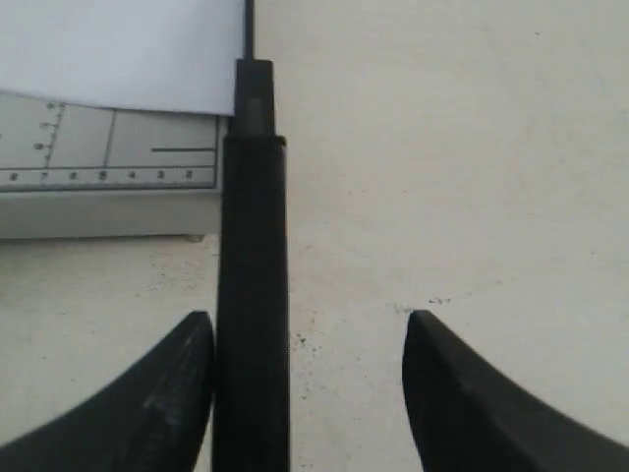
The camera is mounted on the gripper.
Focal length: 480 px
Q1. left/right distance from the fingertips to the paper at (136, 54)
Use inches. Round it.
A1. Left: 3 inches.

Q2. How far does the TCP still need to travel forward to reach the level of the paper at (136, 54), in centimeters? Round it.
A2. About 11 centimeters.

